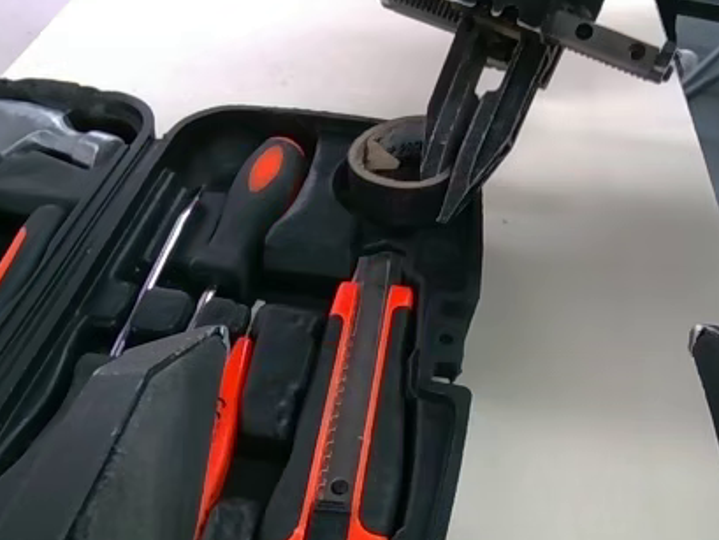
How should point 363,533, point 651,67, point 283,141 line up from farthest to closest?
point 283,141 > point 651,67 > point 363,533

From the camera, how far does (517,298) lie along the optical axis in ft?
0.904

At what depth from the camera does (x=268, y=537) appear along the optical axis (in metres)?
0.194

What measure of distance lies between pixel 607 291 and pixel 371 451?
0.126m

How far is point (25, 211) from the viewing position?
288 millimetres

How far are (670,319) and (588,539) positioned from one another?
102 mm

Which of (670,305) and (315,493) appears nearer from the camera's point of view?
(315,493)

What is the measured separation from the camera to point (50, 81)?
0.338 meters

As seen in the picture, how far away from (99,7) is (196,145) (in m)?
0.160

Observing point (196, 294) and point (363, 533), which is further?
point (196, 294)

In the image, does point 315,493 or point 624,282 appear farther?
point 624,282

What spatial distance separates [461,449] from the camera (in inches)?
7.93

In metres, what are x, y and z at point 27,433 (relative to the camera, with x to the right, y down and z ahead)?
(-0.101, 0.050, 0.215)

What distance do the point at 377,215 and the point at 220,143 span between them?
92 millimetres

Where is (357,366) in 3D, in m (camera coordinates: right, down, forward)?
(0.000, 0.032, 0.231)

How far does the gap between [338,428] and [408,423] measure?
0.023m

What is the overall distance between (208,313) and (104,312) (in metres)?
0.037

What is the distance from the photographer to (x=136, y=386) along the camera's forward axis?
76 millimetres

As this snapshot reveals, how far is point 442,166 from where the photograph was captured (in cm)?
27.1

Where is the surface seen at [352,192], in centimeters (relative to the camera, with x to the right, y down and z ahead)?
(-0.2, -3.0, 28.1)

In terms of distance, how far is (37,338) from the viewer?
0.769 ft

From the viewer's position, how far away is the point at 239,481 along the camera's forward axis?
0.213 metres

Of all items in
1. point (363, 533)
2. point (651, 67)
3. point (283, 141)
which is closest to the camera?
point (363, 533)
